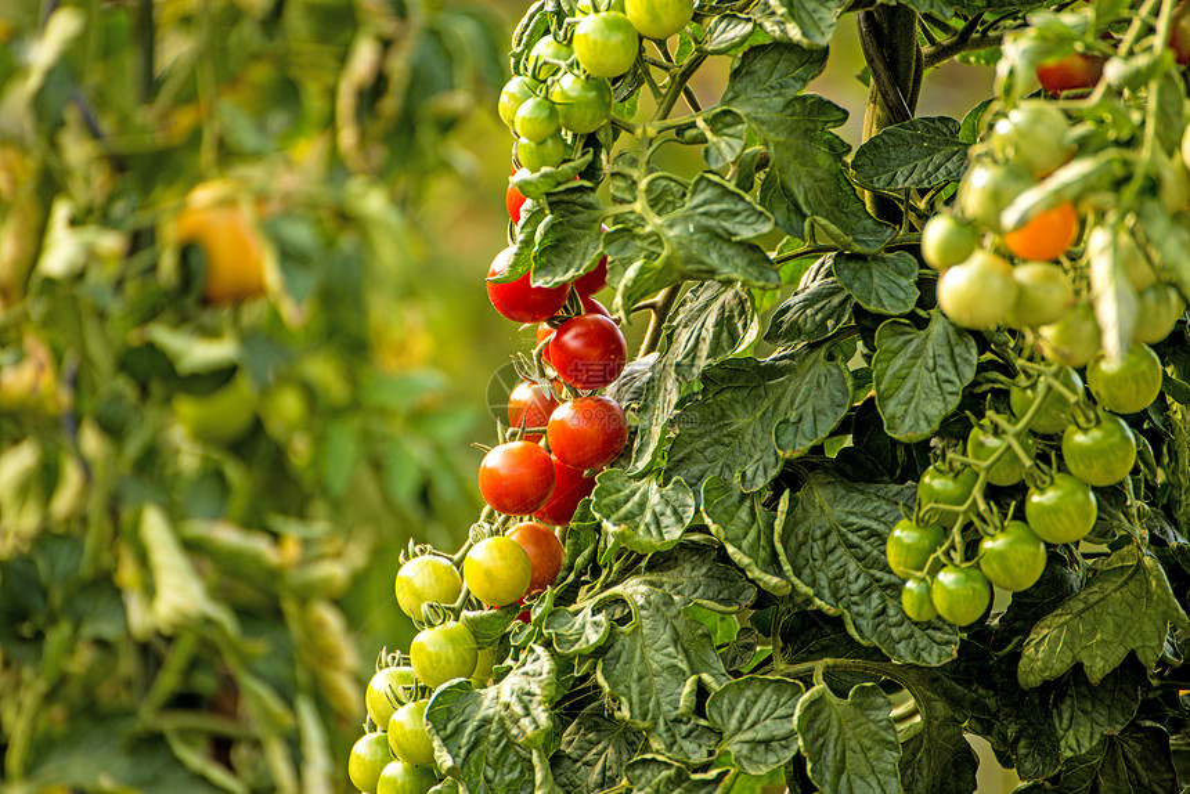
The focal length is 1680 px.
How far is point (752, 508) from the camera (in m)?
0.649
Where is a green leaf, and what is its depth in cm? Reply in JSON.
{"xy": [858, 565], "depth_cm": 64.7}
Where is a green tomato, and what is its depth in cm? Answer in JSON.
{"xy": [1127, 379], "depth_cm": 58.9}
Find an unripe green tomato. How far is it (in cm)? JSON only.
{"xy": [991, 191], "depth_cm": 51.3}
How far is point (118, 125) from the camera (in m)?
0.552
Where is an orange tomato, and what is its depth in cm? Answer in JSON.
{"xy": [1045, 234], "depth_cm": 51.0}
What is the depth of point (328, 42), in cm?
57.1
